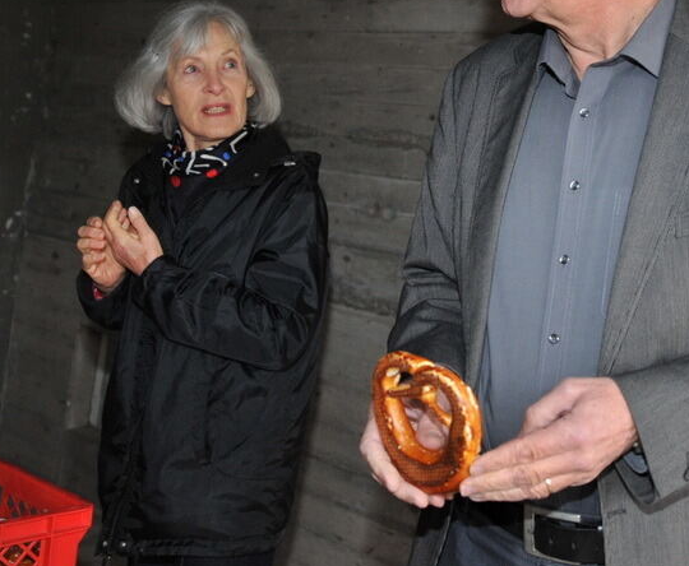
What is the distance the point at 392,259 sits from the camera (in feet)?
12.3

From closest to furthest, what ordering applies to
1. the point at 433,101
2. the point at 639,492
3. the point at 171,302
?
the point at 639,492, the point at 171,302, the point at 433,101

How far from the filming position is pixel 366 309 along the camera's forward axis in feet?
12.5

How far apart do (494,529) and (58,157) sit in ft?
13.0

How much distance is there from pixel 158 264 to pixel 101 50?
2.92 m

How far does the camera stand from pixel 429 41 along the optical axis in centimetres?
367

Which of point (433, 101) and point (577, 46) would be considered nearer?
point (577, 46)

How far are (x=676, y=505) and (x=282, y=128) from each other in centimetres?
298

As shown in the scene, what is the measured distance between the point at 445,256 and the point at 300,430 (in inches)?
33.4

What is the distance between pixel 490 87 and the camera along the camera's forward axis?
5.43 feet

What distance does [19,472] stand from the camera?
1807mm

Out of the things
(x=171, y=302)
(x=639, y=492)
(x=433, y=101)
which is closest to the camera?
(x=639, y=492)

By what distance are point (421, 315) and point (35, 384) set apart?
382cm

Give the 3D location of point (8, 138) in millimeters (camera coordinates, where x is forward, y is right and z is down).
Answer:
(5038, -1564, -672)

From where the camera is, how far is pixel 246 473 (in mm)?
2293

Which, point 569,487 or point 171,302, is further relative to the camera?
point 171,302

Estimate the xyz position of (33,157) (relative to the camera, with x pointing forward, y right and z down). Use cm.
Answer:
(516, -148, -60)

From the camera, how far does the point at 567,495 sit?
4.78ft

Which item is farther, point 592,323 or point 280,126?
point 280,126

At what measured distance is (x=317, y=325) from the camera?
2338 mm

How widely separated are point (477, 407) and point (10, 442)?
4.28 meters

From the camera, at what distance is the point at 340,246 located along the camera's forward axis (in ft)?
12.8

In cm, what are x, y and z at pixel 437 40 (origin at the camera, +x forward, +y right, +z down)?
(365, 31, -81)
